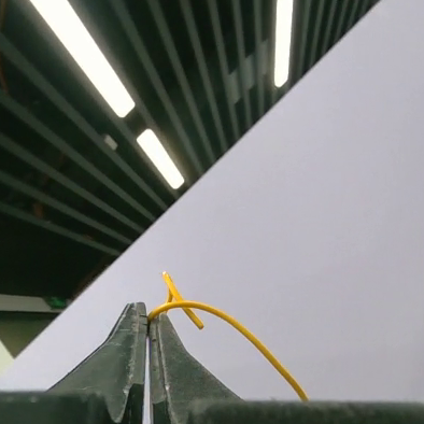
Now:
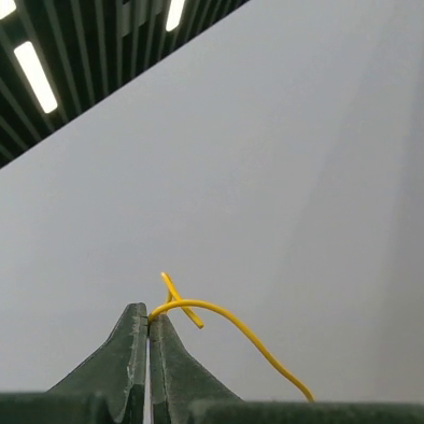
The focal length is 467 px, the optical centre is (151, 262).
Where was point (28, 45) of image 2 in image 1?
[148, 132]
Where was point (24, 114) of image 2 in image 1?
[153, 193]
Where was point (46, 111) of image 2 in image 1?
[174, 187]
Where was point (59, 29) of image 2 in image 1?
[174, 112]
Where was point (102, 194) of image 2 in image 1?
[226, 251]
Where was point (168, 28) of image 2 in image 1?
[277, 84]
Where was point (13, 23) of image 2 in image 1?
[134, 117]
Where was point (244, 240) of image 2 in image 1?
[384, 273]
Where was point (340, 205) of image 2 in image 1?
out of view
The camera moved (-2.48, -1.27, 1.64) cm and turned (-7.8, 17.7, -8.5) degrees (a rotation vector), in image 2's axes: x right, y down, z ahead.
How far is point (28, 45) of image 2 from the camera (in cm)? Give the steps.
In image 1: (148, 132)
Lens distortion: small
With the camera's turn undone = (148, 132) rotated by (7.8, -17.7, 8.5) degrees = (22, 42)
Parallax in x = 22 - 28 = -6 px, too small to triangulate
Depth ≈ 251.7 cm
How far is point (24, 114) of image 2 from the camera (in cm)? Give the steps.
In image 1: (153, 193)
Lens distortion: small
With the camera's turn undone = (153, 193) rotated by (7.8, -17.7, 8.5) degrees = (19, 111)
Parallax in x = 19 - 24 = -5 px, too small to triangulate
Depth ≈ 306.3 cm
